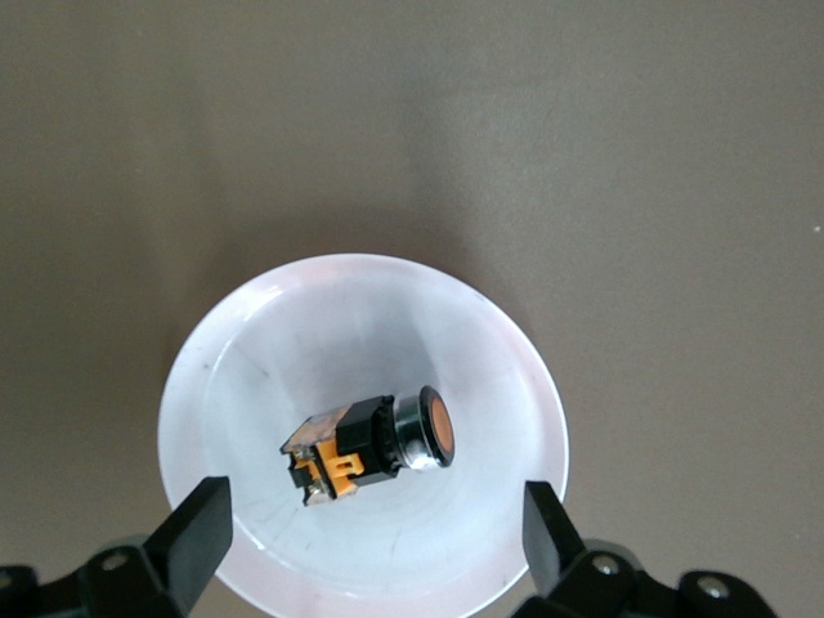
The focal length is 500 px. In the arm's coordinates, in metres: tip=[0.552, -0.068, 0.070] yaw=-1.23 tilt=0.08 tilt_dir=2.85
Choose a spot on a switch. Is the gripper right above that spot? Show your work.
Switch: at (375, 444)
Where the gripper would land: (391, 445)
Offset right in the picture ≈ -0.006 m
Offset up in the picture ≈ 0.000 m
Picture right, in the arm's axes = (cos(yaw), sin(yaw)) = (cos(-1.23), sin(-1.23)) = (0.334, -0.942)
Picture up, in the arm's axes = (-sin(yaw), cos(yaw)) = (0.942, 0.334)
Move = offset right × picture right + offset up × picture up = -0.006 × (0.334, -0.942) + 0.000 × (0.942, 0.334) = (-0.002, 0.006) m
Target = tip + move = (0.552, -0.068) + (-0.002, 0.006) = (0.550, -0.062) m
Distance to move = √((-0.002)² + 0.006²) = 0.006 m
Lined up (within 0.02 m)? 0.006 < 0.02, so yes
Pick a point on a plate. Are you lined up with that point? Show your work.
Plate: at (218, 362)
Where the gripper would land: (391, 445)
Offset right in the picture ≈ -0.084 m
Offset up in the picture ≈ 0.024 m
Picture right, in the arm's axes = (cos(yaw), sin(yaw)) = (cos(-1.23), sin(-1.23)) = (0.334, -0.942)
Picture up, in the arm's axes = (-sin(yaw), cos(yaw)) = (0.942, 0.334)
Move = offset right × picture right + offset up × picture up = -0.084 × (0.334, -0.942) + 0.024 × (0.942, 0.334) = (-0.005, 0.087) m
Target = tip + move = (0.552, -0.068) + (-0.005, 0.087) = (0.547, 0.019) m
Distance to move = √((-0.005)² + 0.087²) = 0.087 m
Lined up (within 0.02 m)? 0.087 ≥ 0.02, so no
